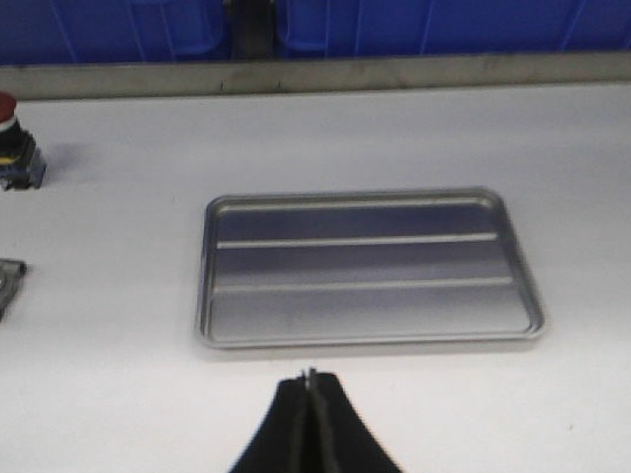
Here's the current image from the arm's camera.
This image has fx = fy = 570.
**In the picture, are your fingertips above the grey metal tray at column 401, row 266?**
no

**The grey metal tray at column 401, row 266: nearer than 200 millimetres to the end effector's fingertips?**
no

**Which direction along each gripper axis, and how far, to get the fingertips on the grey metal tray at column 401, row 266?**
71 millimetres to the right, 81 millimetres down, 299 millimetres forward

